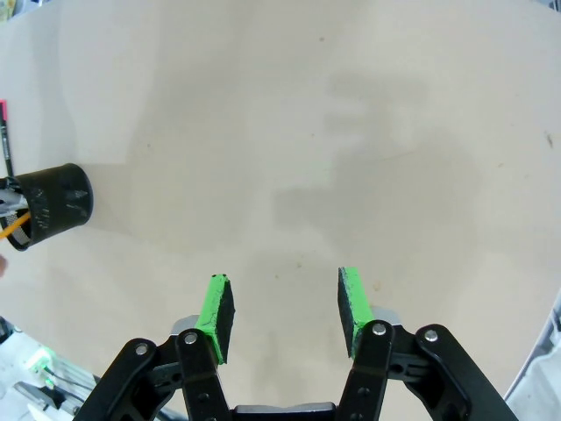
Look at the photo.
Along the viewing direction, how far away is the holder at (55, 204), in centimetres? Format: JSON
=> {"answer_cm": 28.1}
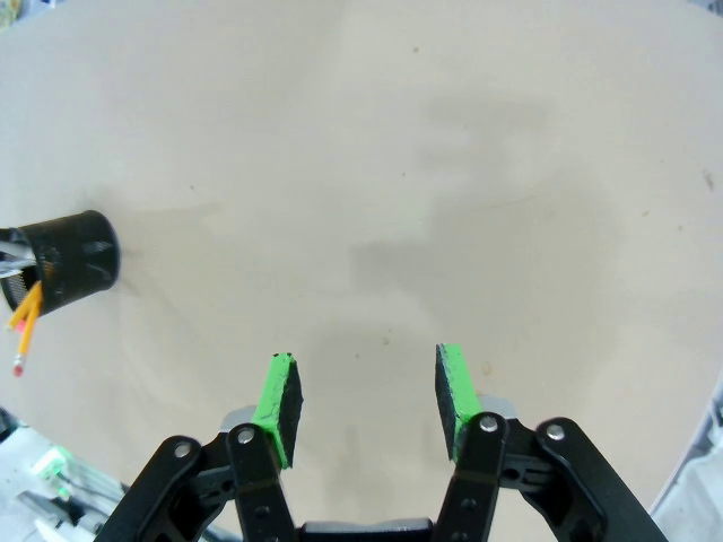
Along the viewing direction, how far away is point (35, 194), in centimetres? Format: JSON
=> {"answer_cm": 34.4}
